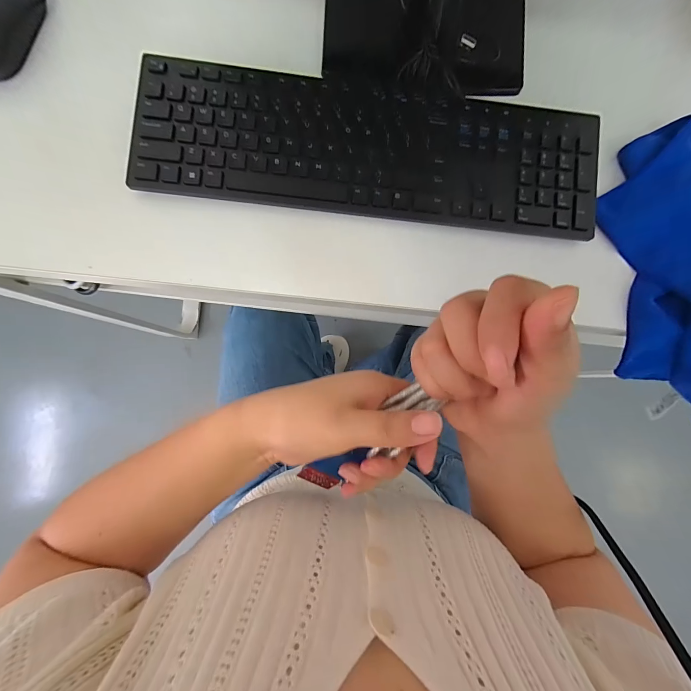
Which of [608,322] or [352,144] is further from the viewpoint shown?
[608,322]

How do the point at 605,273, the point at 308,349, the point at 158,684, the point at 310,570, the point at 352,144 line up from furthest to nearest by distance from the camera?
the point at 308,349, the point at 605,273, the point at 352,144, the point at 310,570, the point at 158,684

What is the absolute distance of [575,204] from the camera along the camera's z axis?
311 millimetres

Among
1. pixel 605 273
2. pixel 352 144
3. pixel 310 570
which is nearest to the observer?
pixel 310 570

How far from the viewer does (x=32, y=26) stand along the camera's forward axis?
11.97 inches

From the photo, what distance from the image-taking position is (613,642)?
0.188 meters

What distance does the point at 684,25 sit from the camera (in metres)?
0.356

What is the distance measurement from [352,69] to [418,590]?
1.396ft

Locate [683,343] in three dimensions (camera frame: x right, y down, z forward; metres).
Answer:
(0.319, -0.002, 0.305)

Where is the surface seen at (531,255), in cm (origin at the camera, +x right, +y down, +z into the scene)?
(20.4, -9.9, 35.3)

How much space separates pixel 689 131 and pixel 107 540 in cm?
63.1

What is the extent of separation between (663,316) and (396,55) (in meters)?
0.352

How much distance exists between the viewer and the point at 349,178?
29.8 cm

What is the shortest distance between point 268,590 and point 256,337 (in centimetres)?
36.8

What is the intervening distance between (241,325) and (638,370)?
1.655 ft

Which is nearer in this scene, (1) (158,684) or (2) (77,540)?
(1) (158,684)

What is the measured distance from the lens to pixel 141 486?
0.243 meters

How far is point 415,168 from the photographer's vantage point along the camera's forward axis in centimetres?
30.2

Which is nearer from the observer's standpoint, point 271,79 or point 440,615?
point 440,615

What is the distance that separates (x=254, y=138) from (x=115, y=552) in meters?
0.351

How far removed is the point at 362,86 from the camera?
0.991ft

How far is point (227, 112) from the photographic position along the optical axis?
29.4 cm

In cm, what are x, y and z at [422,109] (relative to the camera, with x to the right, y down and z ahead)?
(7.3, -22.4, 30.6)
